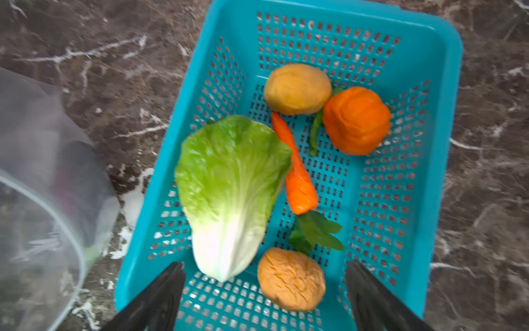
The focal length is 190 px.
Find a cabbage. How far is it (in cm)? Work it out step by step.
Location: (232, 169)
Endpoints: (195, 261), (250, 119)
Span in the image = √((250 - 195)² + (261 - 119)²) = 152 px
Physical span ≈ 15.3 cm
Distance = focal length · physical span / span in the image = 190 · 15.3 / 152 = 19.1 cm
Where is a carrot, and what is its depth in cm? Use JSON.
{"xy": [302, 195], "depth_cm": 23.9}
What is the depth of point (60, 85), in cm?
34.7
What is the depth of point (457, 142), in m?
0.264
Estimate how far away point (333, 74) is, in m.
0.256
